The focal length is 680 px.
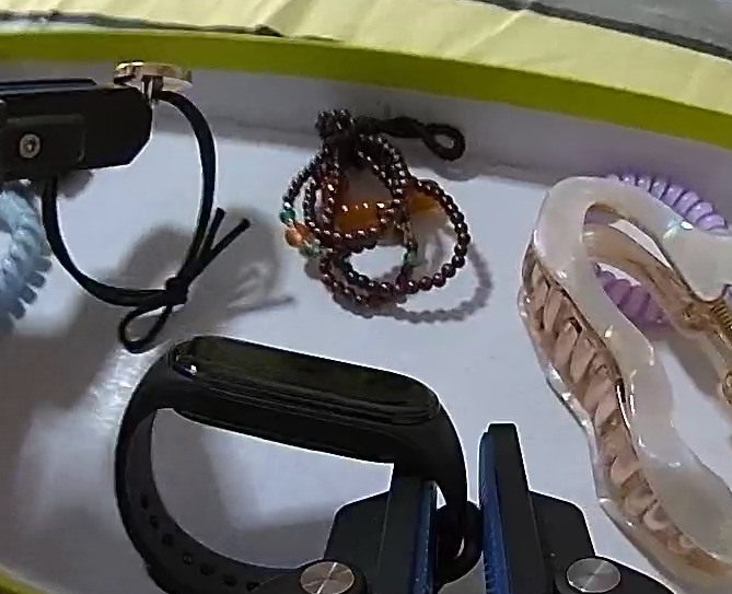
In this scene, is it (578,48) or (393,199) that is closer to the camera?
(393,199)

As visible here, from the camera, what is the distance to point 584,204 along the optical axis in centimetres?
13.4

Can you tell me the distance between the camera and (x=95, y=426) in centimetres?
15.0

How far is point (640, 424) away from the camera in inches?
4.24

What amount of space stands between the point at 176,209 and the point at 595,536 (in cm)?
13.8

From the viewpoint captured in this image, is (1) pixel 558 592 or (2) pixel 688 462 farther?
(2) pixel 688 462

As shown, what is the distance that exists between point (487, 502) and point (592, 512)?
0.050 meters

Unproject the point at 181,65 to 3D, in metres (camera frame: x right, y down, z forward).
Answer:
(-0.058, -0.070, 0.192)

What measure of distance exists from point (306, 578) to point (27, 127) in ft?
0.323

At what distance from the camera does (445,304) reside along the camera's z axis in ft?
0.540

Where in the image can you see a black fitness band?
[280, 406]

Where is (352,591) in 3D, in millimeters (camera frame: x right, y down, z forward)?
(-2, 36, 76)

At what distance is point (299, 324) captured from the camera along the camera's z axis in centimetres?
16.3

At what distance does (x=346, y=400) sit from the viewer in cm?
10.2

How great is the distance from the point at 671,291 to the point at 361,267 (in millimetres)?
77

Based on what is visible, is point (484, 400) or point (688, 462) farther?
point (484, 400)

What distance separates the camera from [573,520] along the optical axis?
90mm

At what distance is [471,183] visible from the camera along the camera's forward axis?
18.6 centimetres
